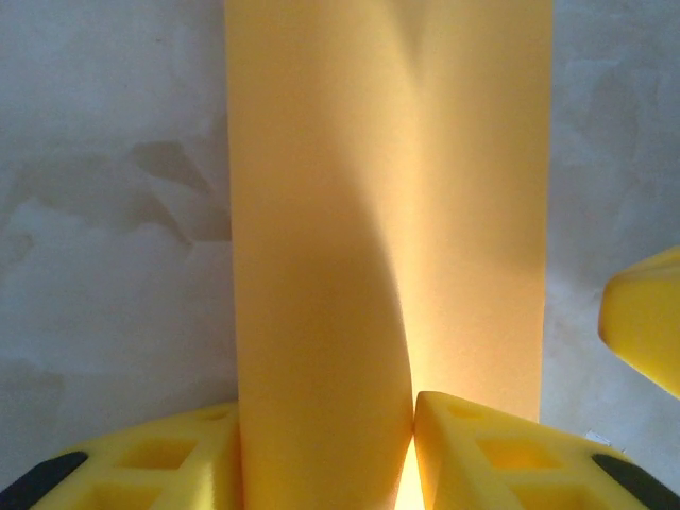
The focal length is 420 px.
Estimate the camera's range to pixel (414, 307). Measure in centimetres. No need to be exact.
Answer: 10
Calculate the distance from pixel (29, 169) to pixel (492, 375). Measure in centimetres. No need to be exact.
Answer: 11
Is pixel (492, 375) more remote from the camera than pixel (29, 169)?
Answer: Yep.
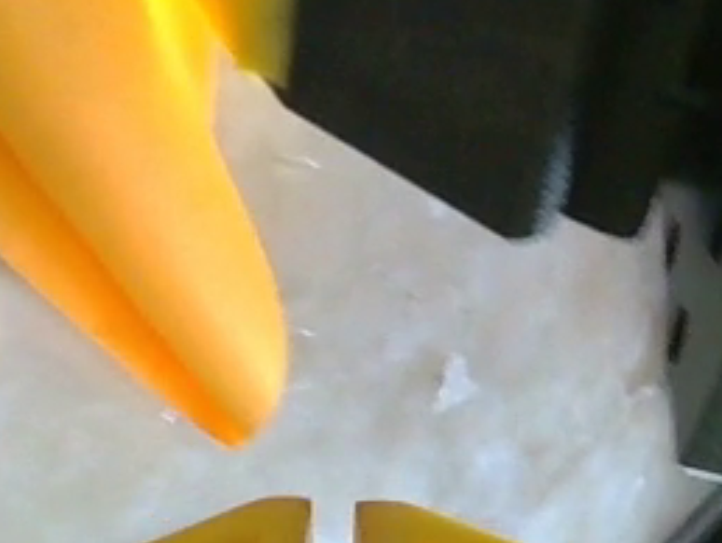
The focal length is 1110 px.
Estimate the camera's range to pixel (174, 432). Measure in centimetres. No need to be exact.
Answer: 17
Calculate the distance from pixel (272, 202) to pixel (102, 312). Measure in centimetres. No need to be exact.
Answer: 4
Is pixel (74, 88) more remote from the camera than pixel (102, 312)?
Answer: Nope.
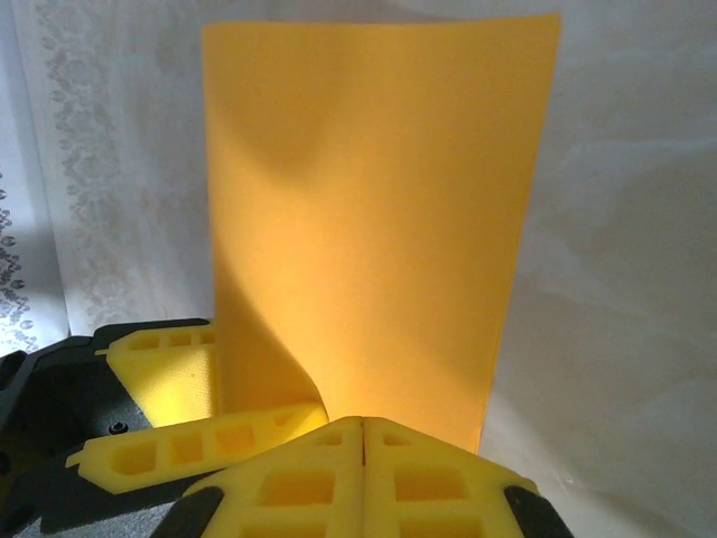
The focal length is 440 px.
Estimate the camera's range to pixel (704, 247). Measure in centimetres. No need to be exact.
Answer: 7
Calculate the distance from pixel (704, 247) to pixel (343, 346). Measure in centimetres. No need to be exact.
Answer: 8
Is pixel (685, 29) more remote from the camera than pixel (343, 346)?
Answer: Nope.
